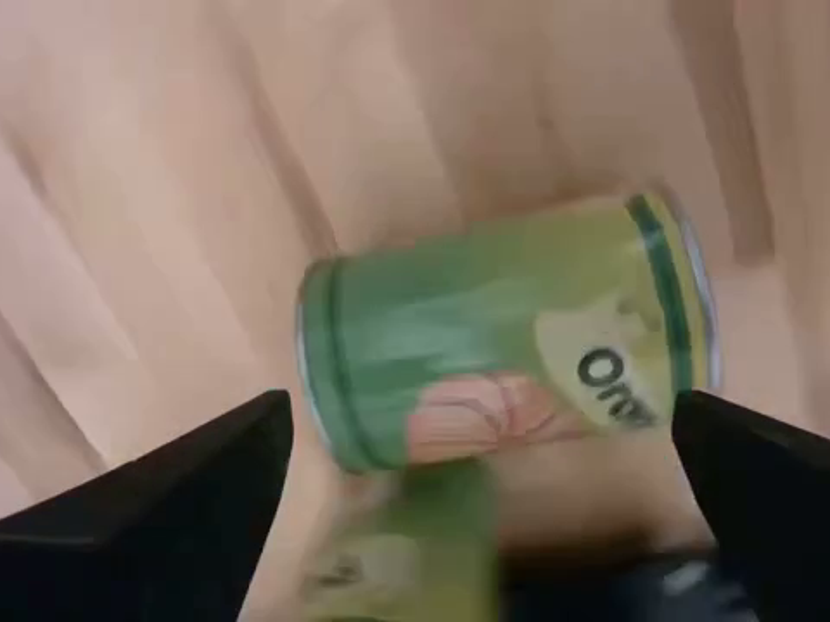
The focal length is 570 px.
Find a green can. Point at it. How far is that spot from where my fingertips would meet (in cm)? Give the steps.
Where the fingertips would meet: at (494, 409), depth ~ 10.9 cm
Green can: at (495, 337), depth ~ 13.4 cm
Forward = object depth - fingertip depth = 13.4 - 10.9 = 2.5 cm
Right of the fingertips ~ 0.3 cm
Down from the fingertips ~ -1.3 cm
Straight-line distance = sqrt(forward**2 + right**2 + down**2) = sqrt(2.5**2 + 0.3**2 + (-1.3)**2) = 2.8 cm
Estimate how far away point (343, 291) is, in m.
0.14
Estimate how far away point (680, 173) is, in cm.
18.0
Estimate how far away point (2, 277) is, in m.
0.21
